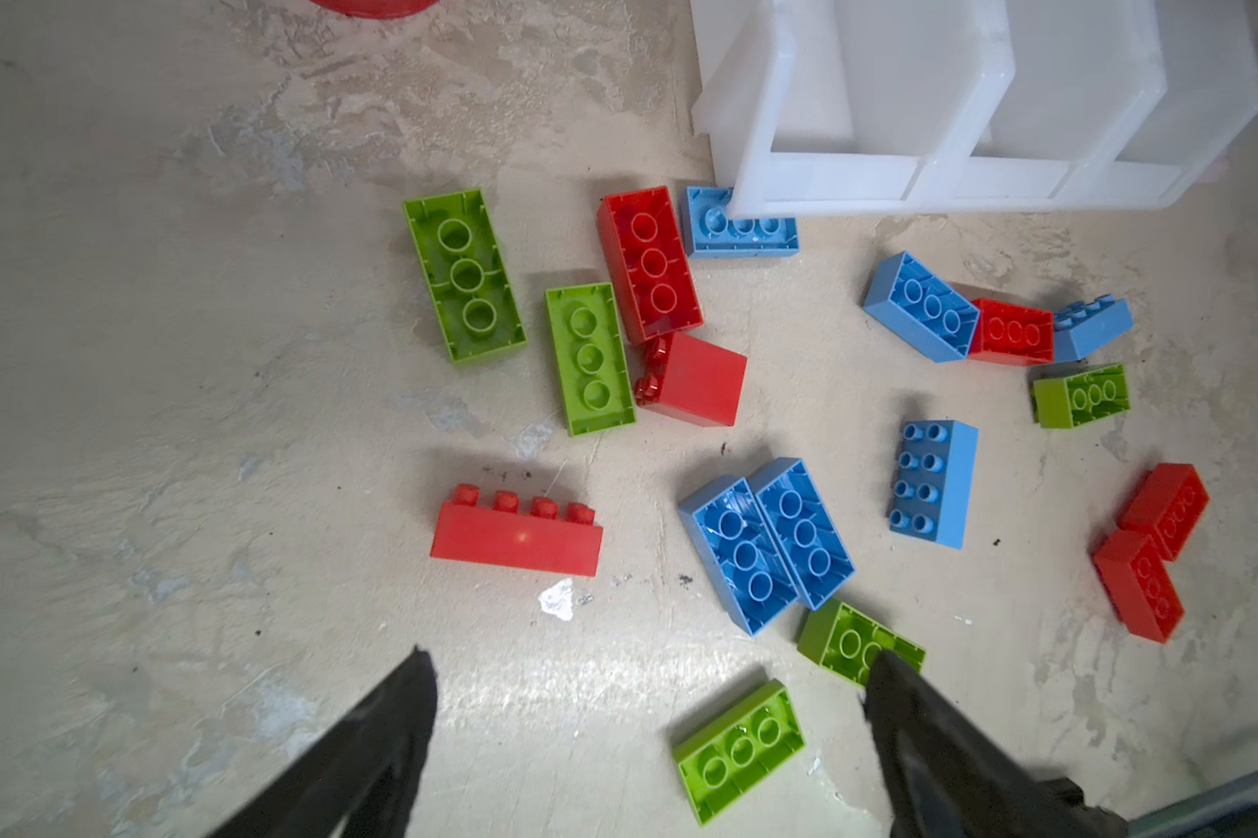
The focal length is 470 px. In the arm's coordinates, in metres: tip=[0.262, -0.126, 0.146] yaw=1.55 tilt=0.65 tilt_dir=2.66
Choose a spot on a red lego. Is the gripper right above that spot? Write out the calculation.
Red lego: pixel (517, 537)
Going straight down, the gripper lands at: (565, 564)
Gap right in the picture ~ -0.019 m
Gap up in the picture ~ 0.011 m
Picture right, in the arm's axes = (cos(yaw), sin(yaw)) = (cos(1.55), sin(1.55)) = (0.021, 1.000)
Picture up, in the arm's axes = (-sin(yaw), cos(yaw)) = (-1.000, 0.021)
Move = gap right * picture right + gap up * picture up = -0.019 * (0.021, 1.000) + 0.011 * (-1.000, 0.021) = (-0.011, -0.019) m
New position = tip + move = (0.262, -0.126) + (-0.011, -0.019) = (0.251, -0.145) m
Length of the move = sqrt((-0.011)**2 + (-0.019)**2) = 0.022 m
Lined up (within 0.02 m)? 0.022 >= 0.02, so no
